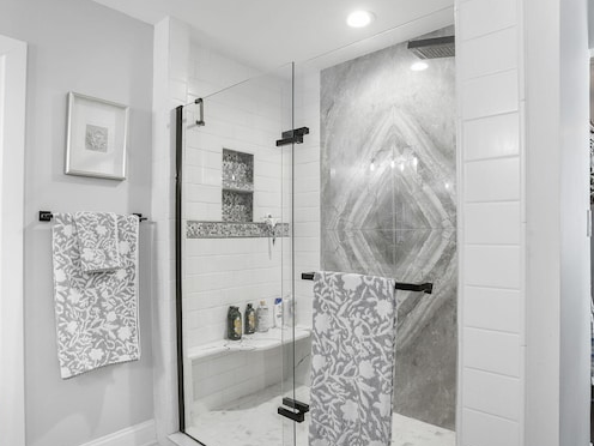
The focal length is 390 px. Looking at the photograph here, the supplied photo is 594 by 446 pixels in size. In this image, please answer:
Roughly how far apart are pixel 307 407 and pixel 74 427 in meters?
1.27

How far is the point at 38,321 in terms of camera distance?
6.07 feet

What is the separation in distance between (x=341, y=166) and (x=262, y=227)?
491 millimetres

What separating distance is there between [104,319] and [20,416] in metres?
0.53

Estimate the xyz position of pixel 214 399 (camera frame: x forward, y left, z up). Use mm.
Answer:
(2012, 429, -924)

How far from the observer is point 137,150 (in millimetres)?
2239

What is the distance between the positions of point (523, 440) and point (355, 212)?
32.9 inches

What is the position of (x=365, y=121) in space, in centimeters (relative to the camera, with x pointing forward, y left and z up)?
(143, -25, 37)

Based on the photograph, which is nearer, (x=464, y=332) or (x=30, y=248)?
(x=464, y=332)

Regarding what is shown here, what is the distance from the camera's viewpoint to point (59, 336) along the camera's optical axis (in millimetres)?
1818

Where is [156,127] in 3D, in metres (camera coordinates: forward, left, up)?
(2.29, 0.83, 0.56)

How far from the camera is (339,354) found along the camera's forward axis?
1374mm

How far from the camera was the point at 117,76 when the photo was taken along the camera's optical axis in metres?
2.16

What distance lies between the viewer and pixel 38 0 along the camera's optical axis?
6.15ft

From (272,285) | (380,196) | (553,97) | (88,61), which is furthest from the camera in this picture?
(88,61)

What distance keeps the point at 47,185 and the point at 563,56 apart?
2129 mm

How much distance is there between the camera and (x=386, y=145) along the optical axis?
1.37 metres

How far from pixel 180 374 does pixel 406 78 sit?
191cm

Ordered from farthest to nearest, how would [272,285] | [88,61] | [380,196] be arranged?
[88,61] → [272,285] → [380,196]

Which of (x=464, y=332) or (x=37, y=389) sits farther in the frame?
(x=37, y=389)

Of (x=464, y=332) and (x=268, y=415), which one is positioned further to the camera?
(x=268, y=415)

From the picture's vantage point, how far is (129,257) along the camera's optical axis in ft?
6.74

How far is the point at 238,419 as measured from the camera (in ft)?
6.30
